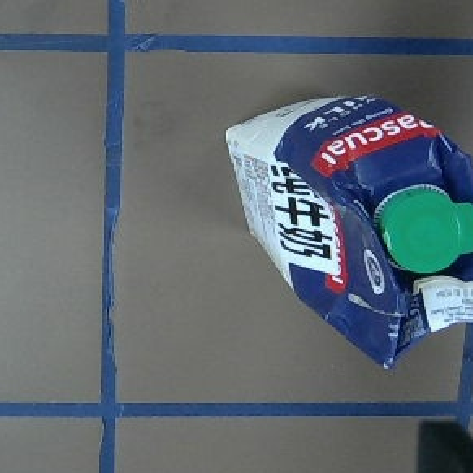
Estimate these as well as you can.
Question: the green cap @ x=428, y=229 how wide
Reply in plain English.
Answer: About 0.035m, judging by the image.

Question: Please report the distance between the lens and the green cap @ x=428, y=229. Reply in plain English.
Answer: It's 0.282m away.

